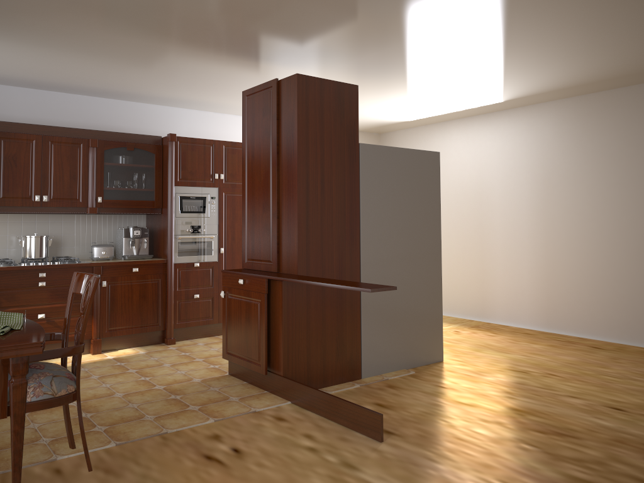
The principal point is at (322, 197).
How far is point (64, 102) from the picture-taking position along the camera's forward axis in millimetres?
5440

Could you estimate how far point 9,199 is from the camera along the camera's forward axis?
4.72 metres

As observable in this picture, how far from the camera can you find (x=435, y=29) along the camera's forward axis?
3.73m

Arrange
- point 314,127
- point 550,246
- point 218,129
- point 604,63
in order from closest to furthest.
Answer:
point 314,127 < point 604,63 < point 550,246 < point 218,129

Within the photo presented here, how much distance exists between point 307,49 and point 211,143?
1989 mm

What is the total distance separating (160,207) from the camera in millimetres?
5504

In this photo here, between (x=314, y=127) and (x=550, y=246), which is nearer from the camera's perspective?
(x=314, y=127)

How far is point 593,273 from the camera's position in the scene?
5.54 meters

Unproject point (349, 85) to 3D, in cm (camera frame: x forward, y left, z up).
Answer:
(415, -21, 83)

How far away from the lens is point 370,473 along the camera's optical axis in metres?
2.56

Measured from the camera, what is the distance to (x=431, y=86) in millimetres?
5282

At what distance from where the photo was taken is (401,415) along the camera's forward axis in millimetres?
3339

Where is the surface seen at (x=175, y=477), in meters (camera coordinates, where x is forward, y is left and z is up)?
(2.54, 0.67, -1.28)

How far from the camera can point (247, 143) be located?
4.34 meters

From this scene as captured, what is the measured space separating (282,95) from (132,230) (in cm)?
236

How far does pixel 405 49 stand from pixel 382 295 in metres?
1.87

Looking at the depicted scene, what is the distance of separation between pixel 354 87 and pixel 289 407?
7.51 feet

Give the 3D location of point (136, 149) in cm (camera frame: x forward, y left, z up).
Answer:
(539, 180, 46)

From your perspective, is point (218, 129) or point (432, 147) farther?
point (432, 147)

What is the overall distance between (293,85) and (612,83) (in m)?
3.23

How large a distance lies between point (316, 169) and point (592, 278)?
3341mm

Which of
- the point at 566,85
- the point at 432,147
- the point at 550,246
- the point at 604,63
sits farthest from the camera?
the point at 432,147

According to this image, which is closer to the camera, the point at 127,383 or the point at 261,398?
the point at 261,398
